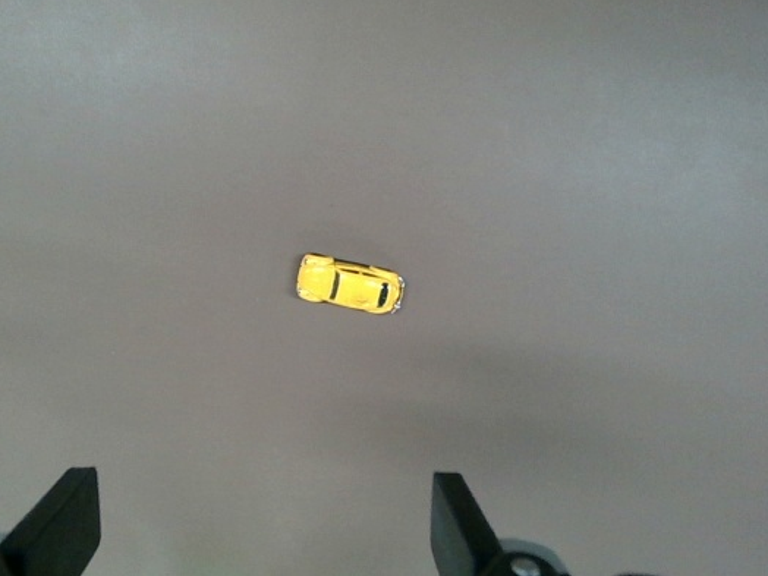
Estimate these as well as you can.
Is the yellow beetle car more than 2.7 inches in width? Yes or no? No
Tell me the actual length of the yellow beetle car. 4.3 inches
